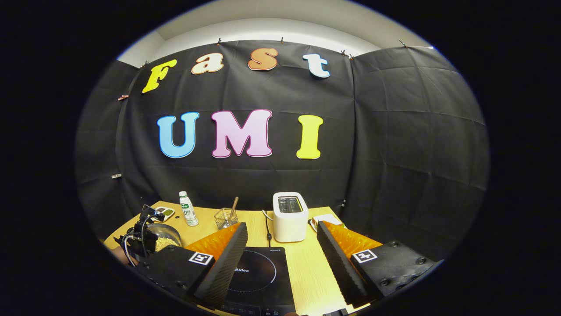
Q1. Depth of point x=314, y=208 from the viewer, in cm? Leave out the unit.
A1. 75.3

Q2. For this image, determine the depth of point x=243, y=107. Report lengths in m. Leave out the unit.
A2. 0.772

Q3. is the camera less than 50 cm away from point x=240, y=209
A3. no

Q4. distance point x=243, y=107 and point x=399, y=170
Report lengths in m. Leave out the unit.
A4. 1.031

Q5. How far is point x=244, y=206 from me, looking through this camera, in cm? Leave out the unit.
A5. 87.1

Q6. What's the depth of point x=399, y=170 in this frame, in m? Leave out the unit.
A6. 0.602

